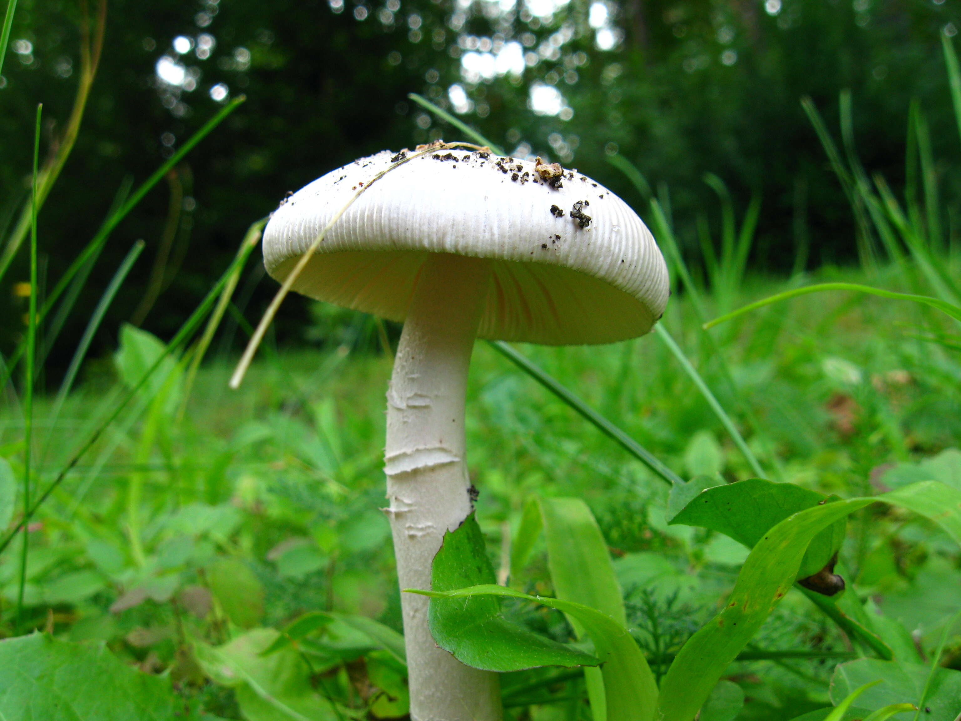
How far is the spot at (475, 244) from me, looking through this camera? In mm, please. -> 134
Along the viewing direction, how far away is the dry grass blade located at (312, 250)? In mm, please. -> 137
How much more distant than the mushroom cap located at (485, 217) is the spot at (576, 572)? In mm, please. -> 25
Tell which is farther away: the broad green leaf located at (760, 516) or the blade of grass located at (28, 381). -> blade of grass
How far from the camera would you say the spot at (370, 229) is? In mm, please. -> 138
